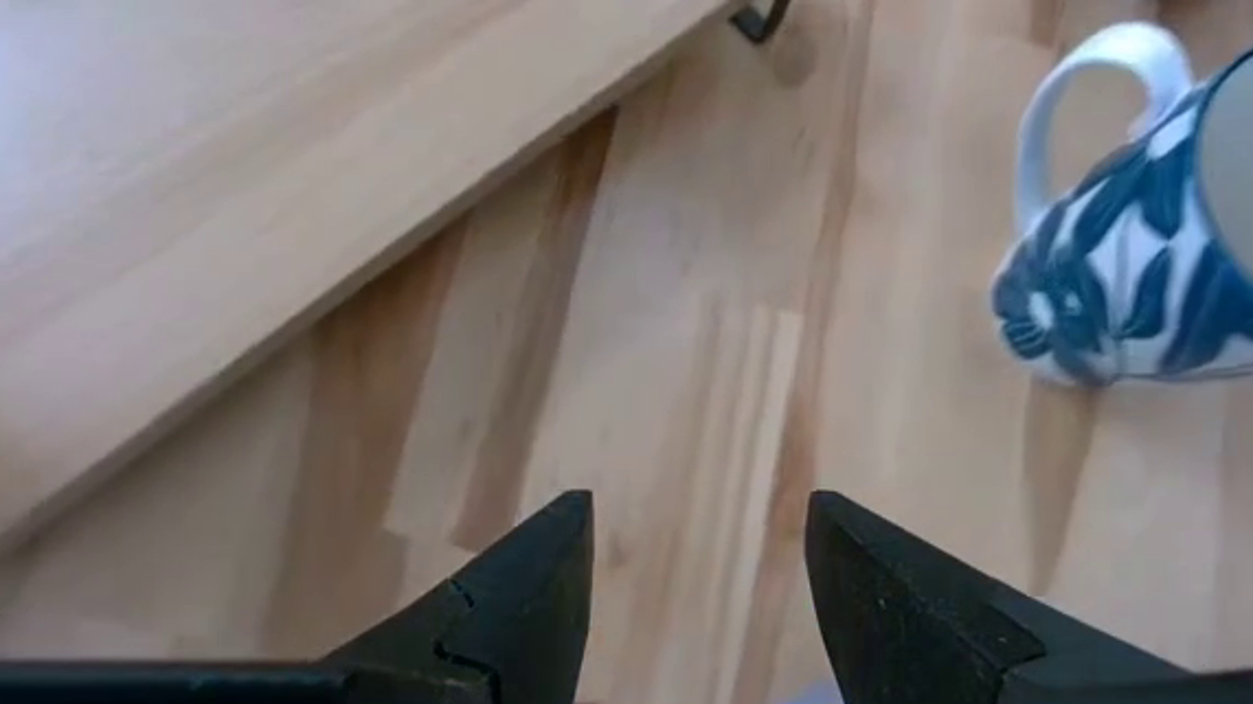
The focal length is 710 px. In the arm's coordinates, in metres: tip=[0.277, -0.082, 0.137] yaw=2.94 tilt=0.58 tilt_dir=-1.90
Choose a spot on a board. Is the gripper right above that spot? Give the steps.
Board: pixel (209, 152)
Spot straight below the gripper: (643, 547)
Gap right in the picture ~ -0.137 m
Gap up in the picture ~ 0.117 m
Picture right, in the arm's axes = (cos(yaw), sin(yaw)) = (cos(2.94), sin(2.94)) = (-0.980, 0.200)
Picture up, in the arm's axes = (-sin(yaw), cos(yaw)) = (-0.200, -0.980)
Move = gap right * picture right + gap up * picture up = -0.137 * (-0.980, 0.200) + 0.117 * (-0.200, -0.980) = (0.111, -0.142) m
Goal = tip + move = (0.277, -0.082) + (0.111, -0.142) = (0.388, -0.224) m
Distance to move = sqrt(0.111**2 + (-0.142)**2) = 0.180 m
Lined up (within 0.02 m)? 0.180 >= 0.02, so no
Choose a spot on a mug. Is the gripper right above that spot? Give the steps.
Mug: pixel (1170, 281)
Spot straight below the gripper: (643, 547)
Gap right in the picture ~ 0.134 m
Gap up in the picture ~ 0.066 m
Picture right, in the arm's axes = (cos(yaw), sin(yaw)) = (cos(2.94), sin(2.94)) = (-0.980, 0.200)
Picture up, in the arm's axes = (-sin(yaw), cos(yaw)) = (-0.200, -0.980)
Move = gap right * picture right + gap up * picture up = 0.134 * (-0.980, 0.200) + 0.066 * (-0.200, -0.980) = (-0.145, -0.038) m
Goal = tip + move = (0.277, -0.082) + (-0.145, -0.038) = (0.132, -0.120) m
Distance to move = sqrt((-0.145)**2 + (-0.038)**2) = 0.150 m
Lined up (within 0.02 m)? 0.150 >= 0.02, so no
